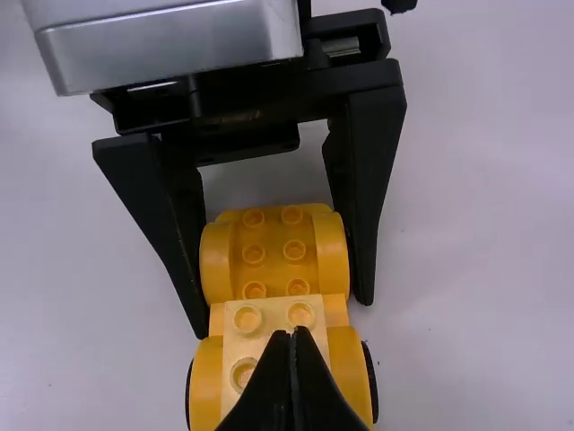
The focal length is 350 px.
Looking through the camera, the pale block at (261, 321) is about 10.5 cm away.
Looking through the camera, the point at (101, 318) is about 15.0 cm away.
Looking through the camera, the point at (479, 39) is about 23.0 cm away.
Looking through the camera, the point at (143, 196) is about 11.1 cm away.
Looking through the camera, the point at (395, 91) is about 10.6 cm away.
